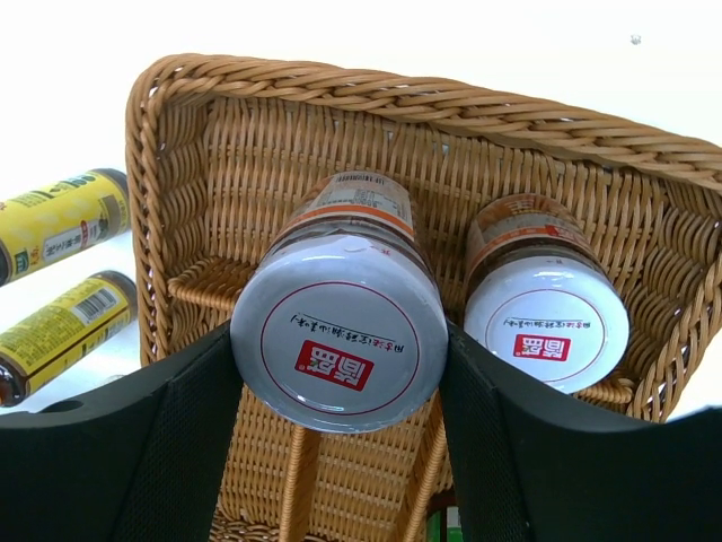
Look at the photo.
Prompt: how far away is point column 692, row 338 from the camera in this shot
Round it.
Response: 21 cm.

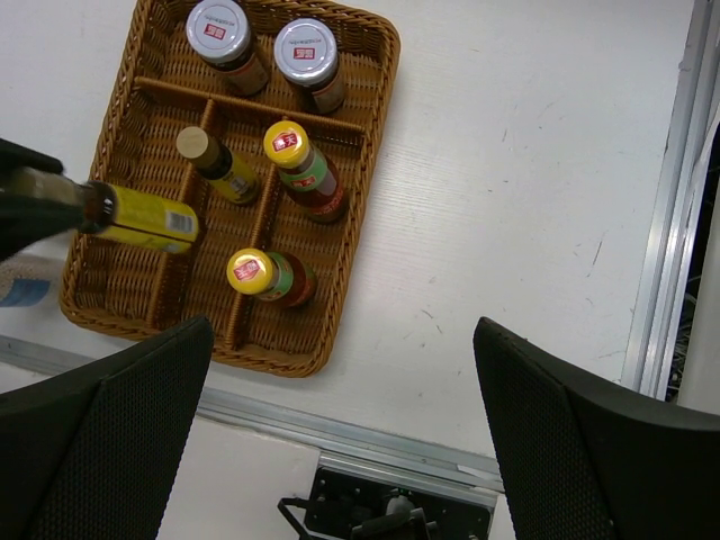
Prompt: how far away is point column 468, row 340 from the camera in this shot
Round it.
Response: 50 cm.

